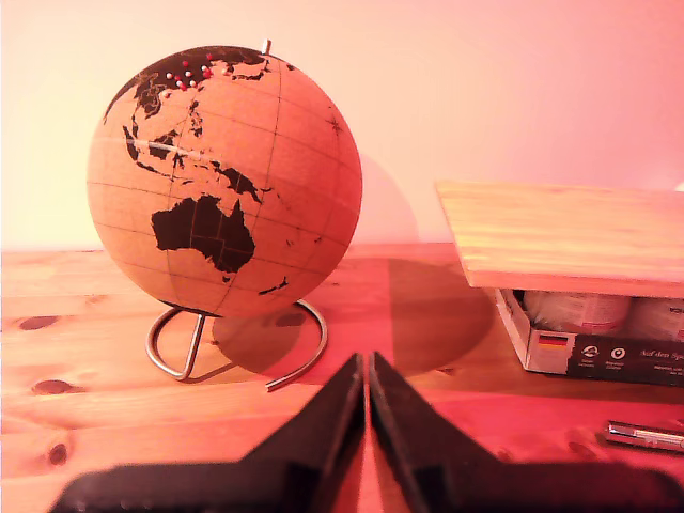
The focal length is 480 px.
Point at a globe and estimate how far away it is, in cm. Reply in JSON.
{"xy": [224, 182], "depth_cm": 34.7}
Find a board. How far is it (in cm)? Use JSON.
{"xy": [560, 234], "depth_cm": 48.5}
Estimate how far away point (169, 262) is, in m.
0.370
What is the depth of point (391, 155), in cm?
72.2
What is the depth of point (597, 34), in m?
0.681
